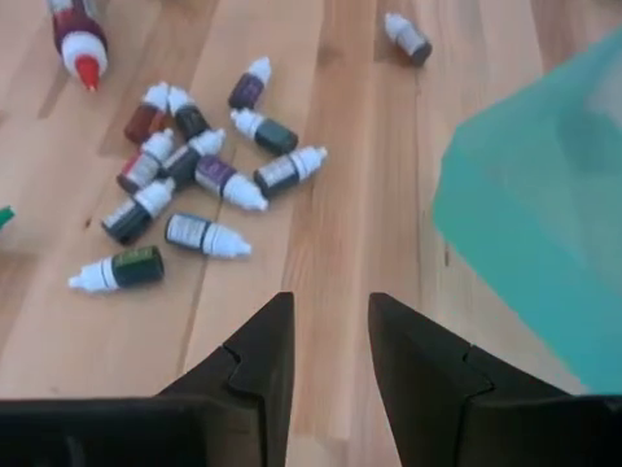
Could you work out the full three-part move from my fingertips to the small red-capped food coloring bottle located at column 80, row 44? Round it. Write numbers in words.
Fifteen centimetres left, then eight centimetres up, then twenty-one centimetres forward.
